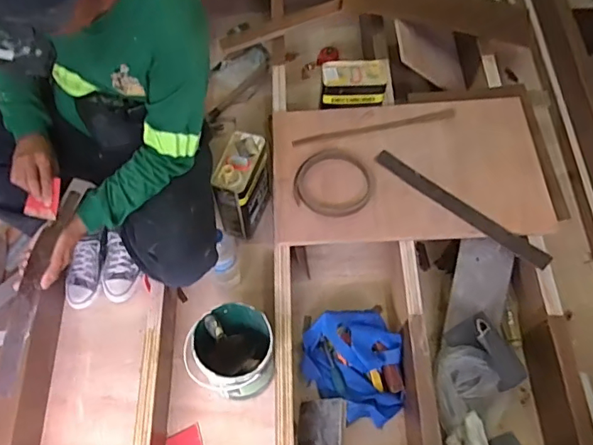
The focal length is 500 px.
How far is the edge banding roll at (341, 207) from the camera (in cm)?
123.3
